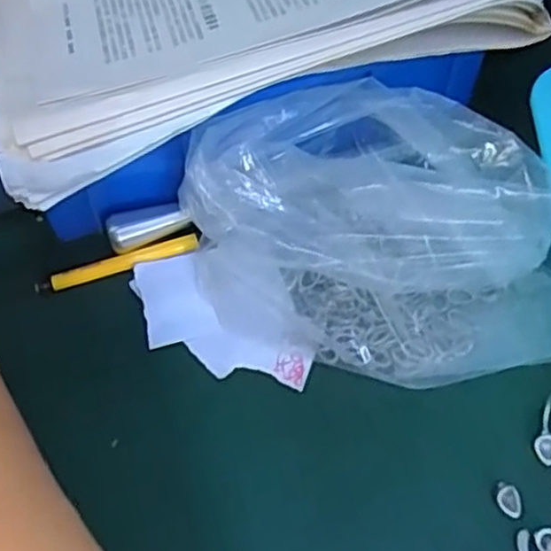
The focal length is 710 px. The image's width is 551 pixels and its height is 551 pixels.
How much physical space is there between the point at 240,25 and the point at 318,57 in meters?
0.044

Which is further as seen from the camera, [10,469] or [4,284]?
[4,284]

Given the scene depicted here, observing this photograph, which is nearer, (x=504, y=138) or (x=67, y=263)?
(x=504, y=138)

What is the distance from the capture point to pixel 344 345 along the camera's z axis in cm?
36.6

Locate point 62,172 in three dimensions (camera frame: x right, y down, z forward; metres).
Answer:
(-0.095, -0.046, 0.308)

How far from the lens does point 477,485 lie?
0.332 metres

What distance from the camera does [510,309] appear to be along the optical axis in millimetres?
377

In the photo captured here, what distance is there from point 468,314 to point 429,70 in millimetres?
136

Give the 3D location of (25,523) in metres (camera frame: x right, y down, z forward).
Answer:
(-0.085, 0.083, 0.250)

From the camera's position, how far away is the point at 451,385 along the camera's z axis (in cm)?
35.8

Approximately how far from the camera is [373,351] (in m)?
0.364

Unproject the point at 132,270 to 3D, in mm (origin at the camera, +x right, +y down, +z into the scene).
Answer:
(-79, -3, 389)

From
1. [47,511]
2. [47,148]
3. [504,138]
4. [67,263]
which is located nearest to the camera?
[47,511]

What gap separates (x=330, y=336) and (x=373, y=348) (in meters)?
0.022

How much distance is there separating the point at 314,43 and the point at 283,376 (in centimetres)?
16.2

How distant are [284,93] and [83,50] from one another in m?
0.104

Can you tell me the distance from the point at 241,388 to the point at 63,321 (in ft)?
0.332

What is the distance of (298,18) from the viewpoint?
32.3cm

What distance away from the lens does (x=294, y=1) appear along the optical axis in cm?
33.3

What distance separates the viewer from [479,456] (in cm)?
34.0

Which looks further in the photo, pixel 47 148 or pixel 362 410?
pixel 362 410

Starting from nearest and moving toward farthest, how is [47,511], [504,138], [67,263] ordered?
1. [47,511]
2. [504,138]
3. [67,263]

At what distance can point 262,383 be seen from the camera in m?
0.359
